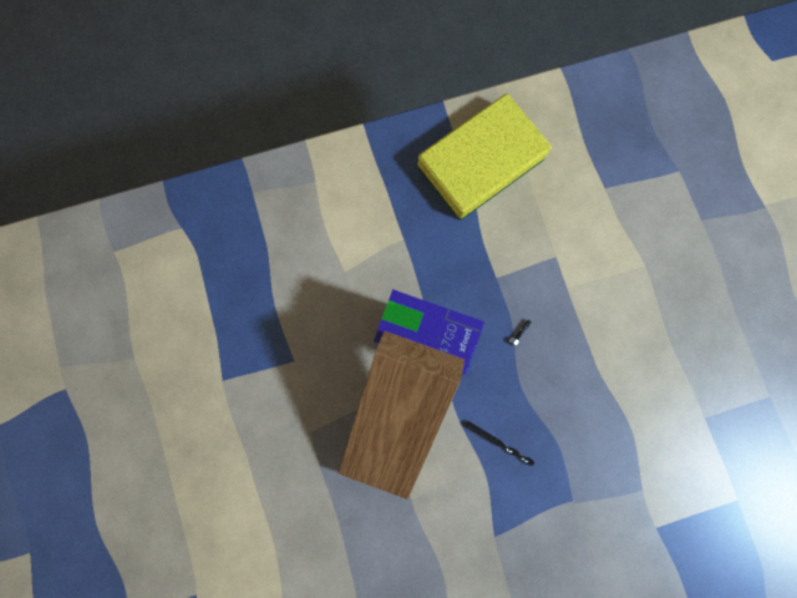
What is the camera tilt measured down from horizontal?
81°
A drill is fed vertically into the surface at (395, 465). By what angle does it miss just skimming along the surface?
46°
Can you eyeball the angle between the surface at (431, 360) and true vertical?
44°
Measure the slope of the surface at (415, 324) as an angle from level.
0°
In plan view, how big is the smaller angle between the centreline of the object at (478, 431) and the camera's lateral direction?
31°
